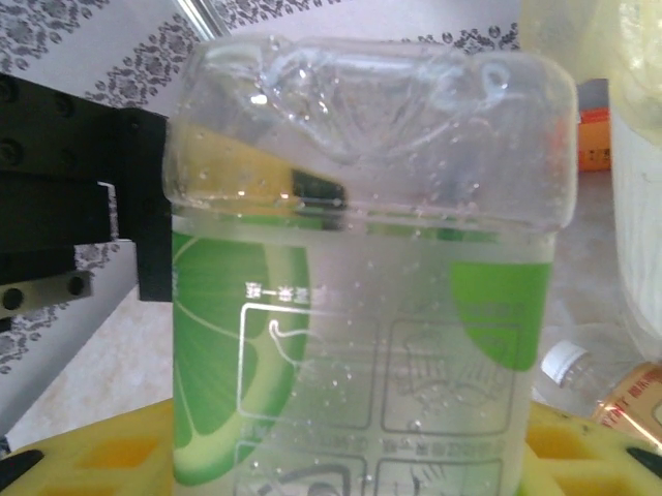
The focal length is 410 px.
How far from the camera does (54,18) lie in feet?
1.84

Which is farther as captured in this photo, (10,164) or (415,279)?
(10,164)

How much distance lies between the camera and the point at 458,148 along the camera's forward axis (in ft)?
0.19

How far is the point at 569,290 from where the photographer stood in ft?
1.15

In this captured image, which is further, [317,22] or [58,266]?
[317,22]

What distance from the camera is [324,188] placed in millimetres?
57

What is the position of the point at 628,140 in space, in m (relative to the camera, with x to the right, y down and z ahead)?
(0.124, -0.047, 0.168)

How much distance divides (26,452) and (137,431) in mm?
16

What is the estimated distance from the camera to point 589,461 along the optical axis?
6.1 centimetres

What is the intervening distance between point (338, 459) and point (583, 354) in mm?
281

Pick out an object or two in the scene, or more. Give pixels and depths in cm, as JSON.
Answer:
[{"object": "green-labelled bottle", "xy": [363, 310], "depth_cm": 5.6}]

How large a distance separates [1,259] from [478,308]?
12.4cm

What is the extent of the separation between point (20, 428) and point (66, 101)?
658mm

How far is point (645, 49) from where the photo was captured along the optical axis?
0.413 feet

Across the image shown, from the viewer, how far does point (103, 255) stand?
2.224ft

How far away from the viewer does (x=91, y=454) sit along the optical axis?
6.3 cm

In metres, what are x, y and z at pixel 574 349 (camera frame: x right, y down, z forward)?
(0.168, 0.067, 0.278)
